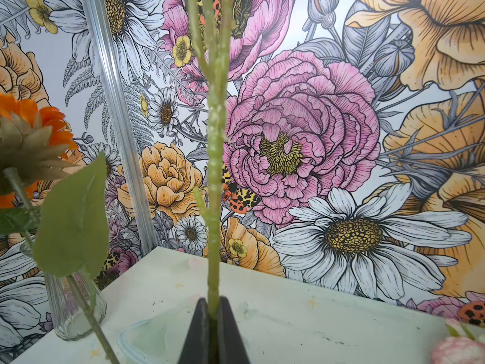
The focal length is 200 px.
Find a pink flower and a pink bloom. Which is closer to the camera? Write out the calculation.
Pink flower: at (302, 147), depth ~ 44.0 cm
Pink bloom: at (448, 349), depth ~ 29.4 cm
Depths: 29.4 < 44.0
Closer: pink bloom
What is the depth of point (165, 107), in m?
0.583
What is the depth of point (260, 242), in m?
0.563
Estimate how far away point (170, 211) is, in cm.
70.6
